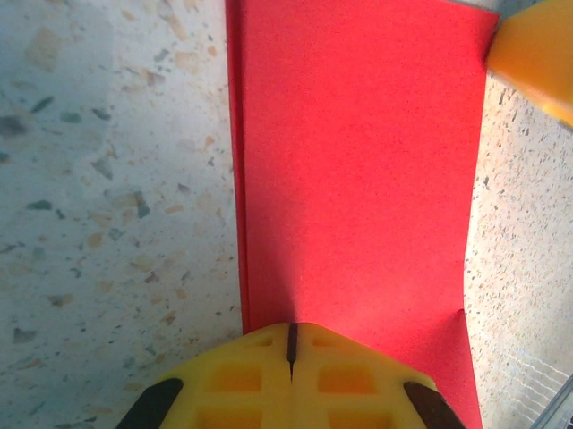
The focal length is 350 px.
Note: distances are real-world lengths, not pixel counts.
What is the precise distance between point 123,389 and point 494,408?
286mm

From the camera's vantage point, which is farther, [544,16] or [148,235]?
[544,16]

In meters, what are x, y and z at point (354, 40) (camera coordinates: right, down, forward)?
(0.015, -0.039, 0.077)

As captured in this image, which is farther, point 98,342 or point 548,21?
point 548,21

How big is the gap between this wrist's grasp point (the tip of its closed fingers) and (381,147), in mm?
57

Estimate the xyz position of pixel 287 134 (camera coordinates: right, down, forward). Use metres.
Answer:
(0.000, -0.017, 0.074)

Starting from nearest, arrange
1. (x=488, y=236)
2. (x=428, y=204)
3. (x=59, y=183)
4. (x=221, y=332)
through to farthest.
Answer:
(x=59, y=183), (x=221, y=332), (x=428, y=204), (x=488, y=236)

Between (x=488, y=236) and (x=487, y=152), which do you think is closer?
(x=487, y=152)

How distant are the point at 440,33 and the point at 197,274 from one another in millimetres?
90

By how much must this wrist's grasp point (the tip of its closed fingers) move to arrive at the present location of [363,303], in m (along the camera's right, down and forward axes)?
(0.022, -0.007, 0.014)

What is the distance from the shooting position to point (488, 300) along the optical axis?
0.593 feet

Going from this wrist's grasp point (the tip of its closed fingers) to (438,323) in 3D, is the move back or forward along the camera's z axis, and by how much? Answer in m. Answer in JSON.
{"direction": "forward", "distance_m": 0.049}

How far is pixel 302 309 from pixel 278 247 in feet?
0.070

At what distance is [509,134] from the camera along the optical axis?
0.459 feet

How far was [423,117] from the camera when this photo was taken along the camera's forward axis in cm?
10.1

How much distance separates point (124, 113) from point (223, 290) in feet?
0.134

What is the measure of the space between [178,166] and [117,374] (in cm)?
4.2

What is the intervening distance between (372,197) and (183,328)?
0.059 meters

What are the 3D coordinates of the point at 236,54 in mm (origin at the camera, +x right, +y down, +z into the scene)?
(-9, -29, 63)

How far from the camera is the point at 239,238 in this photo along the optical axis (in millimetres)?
75

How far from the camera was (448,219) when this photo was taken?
12.6 cm

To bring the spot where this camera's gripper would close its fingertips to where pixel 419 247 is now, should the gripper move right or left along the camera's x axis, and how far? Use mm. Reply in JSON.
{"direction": "right", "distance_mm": 44}

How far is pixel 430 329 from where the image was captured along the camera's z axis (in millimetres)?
139

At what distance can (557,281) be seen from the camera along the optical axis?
261 mm

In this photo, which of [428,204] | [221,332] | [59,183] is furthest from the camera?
[428,204]

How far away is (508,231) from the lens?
0.170 m

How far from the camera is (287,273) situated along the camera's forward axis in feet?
0.280
